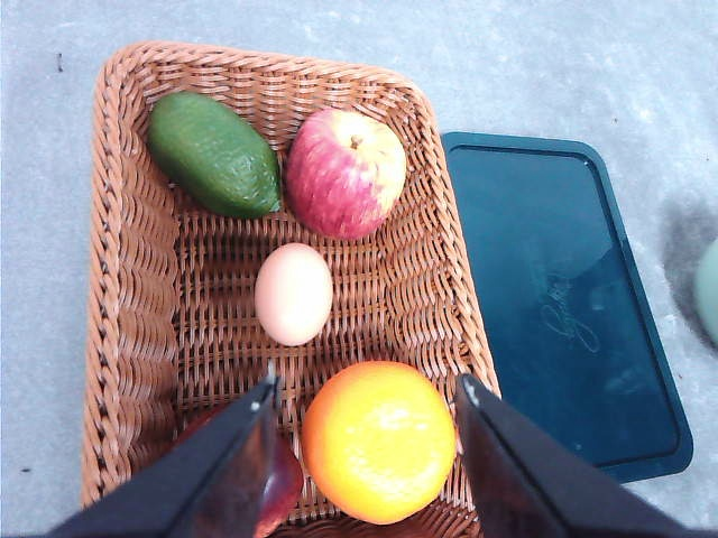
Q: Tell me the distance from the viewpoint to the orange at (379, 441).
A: Maybe 9.4 in.
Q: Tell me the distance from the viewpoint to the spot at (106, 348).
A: Maybe 8.8 in.
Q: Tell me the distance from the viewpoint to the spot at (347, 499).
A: Maybe 9.4 in.
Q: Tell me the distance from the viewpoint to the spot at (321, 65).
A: Maybe 12.6 in.
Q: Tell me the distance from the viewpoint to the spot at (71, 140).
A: Maybe 12.6 in.
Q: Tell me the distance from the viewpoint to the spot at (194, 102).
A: Maybe 11.0 in.
